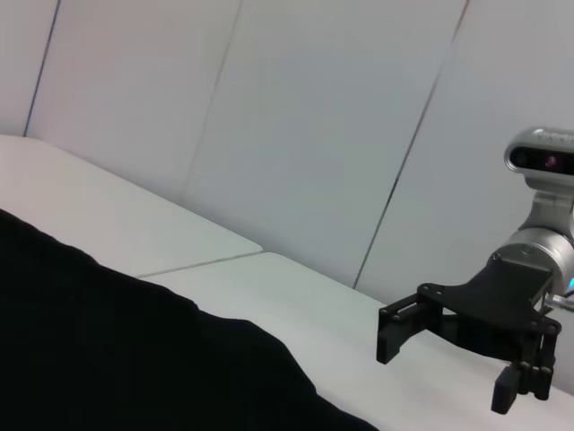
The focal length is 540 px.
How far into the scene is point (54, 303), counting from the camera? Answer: 49.6cm.
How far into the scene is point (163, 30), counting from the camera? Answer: 103.3cm.
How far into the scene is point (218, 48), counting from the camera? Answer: 99.3cm.
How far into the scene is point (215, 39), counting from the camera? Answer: 99.4cm.
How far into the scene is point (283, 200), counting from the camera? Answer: 96.8cm.
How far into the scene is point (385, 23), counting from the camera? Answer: 87.8cm.
